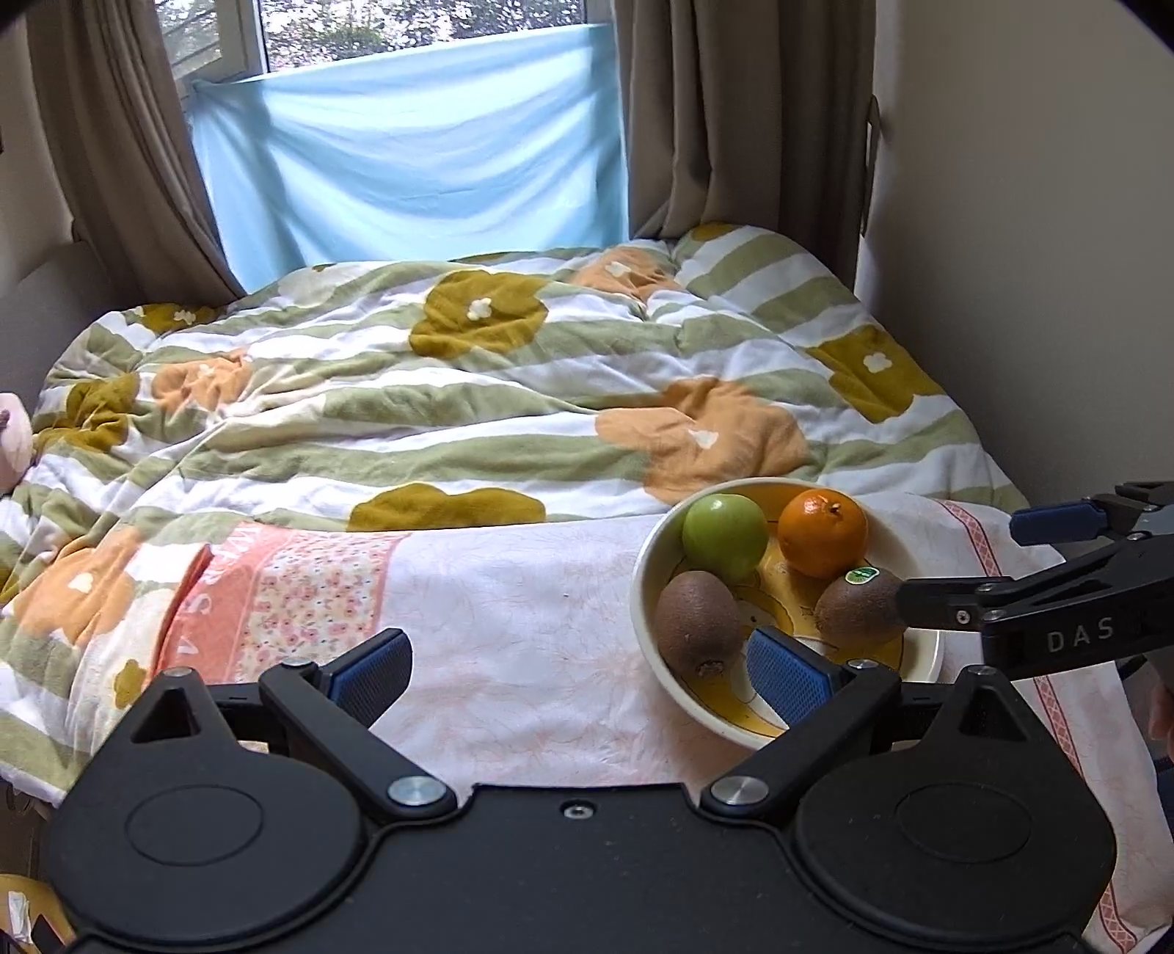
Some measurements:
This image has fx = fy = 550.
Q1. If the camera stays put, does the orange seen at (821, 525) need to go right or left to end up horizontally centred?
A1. left

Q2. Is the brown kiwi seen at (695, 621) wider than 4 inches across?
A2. No.

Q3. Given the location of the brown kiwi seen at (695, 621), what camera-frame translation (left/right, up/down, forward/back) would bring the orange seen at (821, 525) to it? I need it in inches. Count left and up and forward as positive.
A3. [3.4, -2.0, -1.1]

